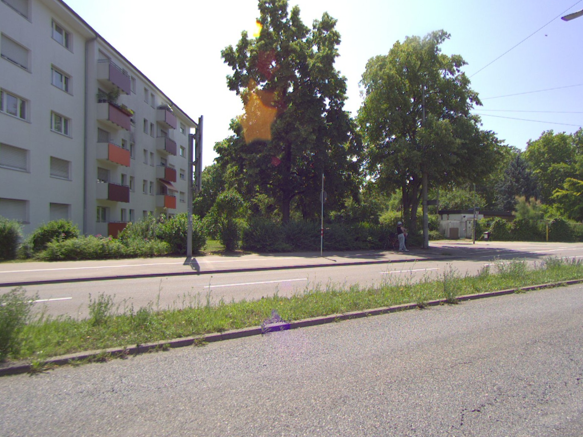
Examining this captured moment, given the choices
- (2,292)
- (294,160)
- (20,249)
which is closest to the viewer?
(2,292)

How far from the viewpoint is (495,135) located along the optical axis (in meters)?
24.6

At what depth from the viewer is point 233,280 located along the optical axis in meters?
9.67

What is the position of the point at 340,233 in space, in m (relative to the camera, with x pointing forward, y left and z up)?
(22.08, -2.88, -0.84)

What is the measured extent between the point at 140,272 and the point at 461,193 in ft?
224

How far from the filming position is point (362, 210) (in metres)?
51.4

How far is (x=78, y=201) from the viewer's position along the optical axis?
24493mm

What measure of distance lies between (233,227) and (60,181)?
40.4 feet

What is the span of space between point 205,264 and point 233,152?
14.1 meters

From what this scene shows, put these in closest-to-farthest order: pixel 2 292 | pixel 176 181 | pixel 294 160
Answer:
pixel 2 292 → pixel 294 160 → pixel 176 181

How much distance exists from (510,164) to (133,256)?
75717 millimetres

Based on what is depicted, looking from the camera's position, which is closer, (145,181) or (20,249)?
(20,249)

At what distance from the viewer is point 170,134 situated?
41073 mm

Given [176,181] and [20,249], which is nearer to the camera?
[20,249]

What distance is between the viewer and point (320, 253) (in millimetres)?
17594

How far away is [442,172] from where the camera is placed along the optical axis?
87.5 feet

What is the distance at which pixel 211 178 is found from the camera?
56.6m

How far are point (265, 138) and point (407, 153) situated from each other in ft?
28.9

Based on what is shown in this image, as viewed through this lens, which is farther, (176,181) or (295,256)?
(176,181)

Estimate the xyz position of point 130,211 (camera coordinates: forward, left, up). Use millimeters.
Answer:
(30926, 13619, 530)

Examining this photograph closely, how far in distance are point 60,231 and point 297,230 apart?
11.4m

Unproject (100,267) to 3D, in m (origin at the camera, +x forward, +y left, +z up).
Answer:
(12.04, 6.32, -1.55)

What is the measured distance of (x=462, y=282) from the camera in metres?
8.13
